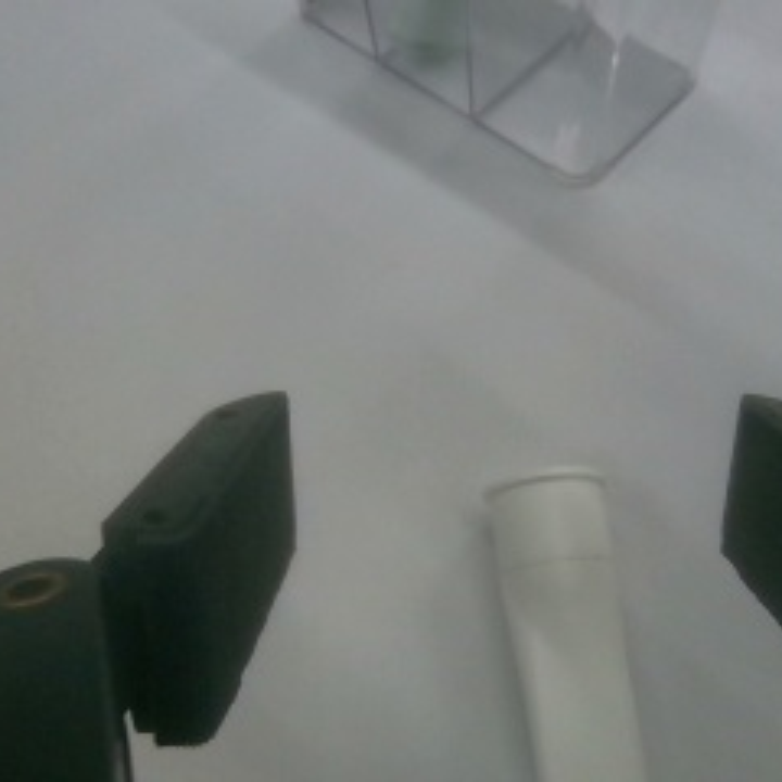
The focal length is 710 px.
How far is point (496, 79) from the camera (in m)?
0.209
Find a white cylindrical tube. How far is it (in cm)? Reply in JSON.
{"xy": [565, 620], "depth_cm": 13.6}
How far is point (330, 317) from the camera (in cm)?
19.5
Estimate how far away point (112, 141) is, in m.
0.229
